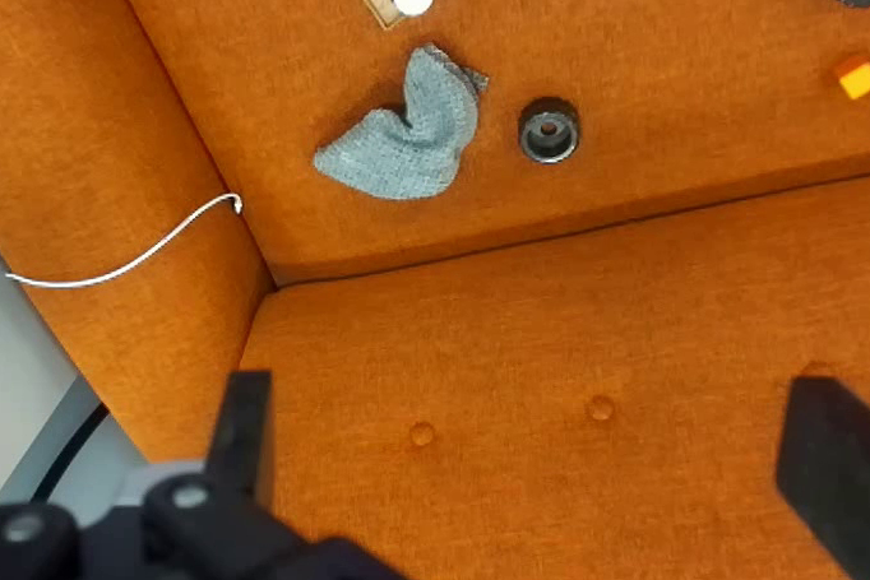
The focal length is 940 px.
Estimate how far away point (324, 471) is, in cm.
94.1
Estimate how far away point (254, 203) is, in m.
1.10
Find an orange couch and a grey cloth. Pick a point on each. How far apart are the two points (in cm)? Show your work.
Orange couch: at (531, 337), depth ~ 92.8 cm
Grey cloth: at (394, 158), depth ~ 93.0 cm
Gap in the image plane ~ 22.3 cm
Depth gap = 93.0 - 92.8 = 0.2 cm
Straight-line distance = sqrt(gap in the image plane**2 + depth gap**2) = sqrt(22.3**2 + 0.2**2) = 22.3 cm
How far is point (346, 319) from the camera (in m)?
1.04
